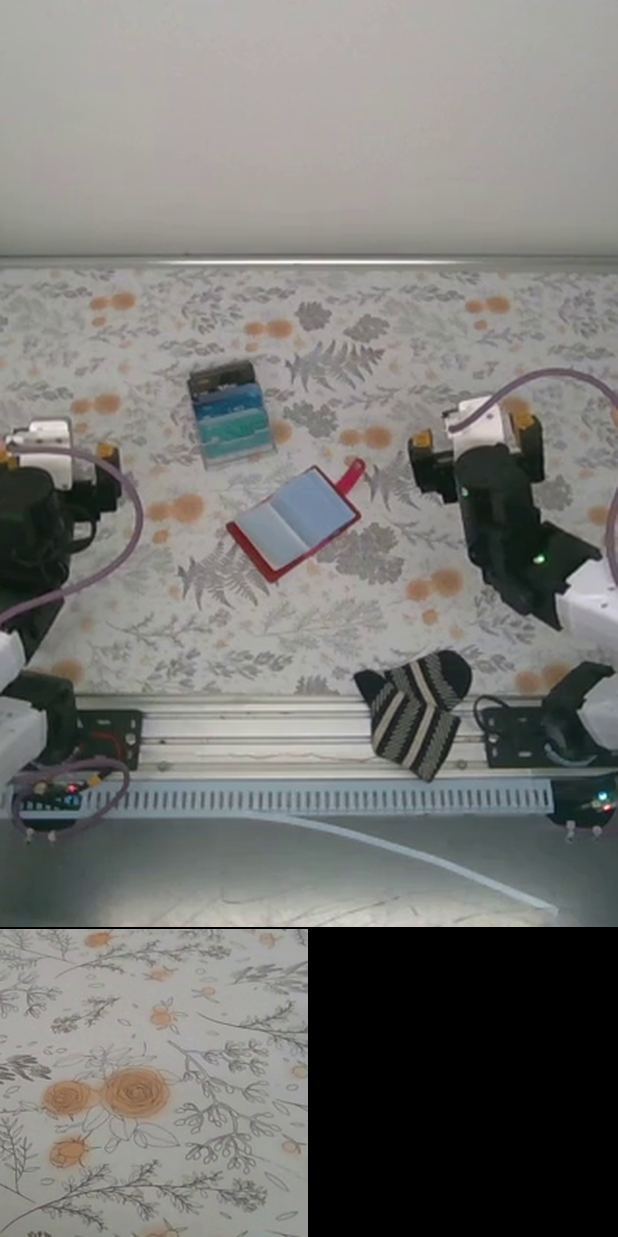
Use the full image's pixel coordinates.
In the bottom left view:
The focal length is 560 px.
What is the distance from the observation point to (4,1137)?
1.022ft

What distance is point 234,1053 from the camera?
0.353 meters

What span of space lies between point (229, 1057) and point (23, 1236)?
0.164m

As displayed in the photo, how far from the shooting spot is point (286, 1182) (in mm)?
294

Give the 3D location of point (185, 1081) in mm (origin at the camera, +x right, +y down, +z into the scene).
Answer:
(17, -1, 339)

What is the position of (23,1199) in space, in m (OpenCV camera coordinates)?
(-0.069, 0.061, 0.286)

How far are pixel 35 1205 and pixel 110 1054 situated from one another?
0.370ft

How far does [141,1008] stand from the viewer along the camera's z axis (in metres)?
0.383

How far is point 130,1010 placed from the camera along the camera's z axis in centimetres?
38.2

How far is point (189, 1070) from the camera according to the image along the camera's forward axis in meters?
0.345

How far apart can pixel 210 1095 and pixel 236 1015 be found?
0.237ft

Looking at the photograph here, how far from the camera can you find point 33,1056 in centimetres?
35.5

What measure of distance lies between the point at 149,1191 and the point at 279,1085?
0.336ft

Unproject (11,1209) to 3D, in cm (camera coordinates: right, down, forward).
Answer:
(-7.4, 6.6, 28.2)

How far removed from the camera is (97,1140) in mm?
311

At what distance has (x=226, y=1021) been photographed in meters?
0.373

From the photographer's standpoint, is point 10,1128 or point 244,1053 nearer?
point 10,1128

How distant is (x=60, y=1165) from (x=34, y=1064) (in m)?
0.080

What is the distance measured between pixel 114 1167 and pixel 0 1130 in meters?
0.071
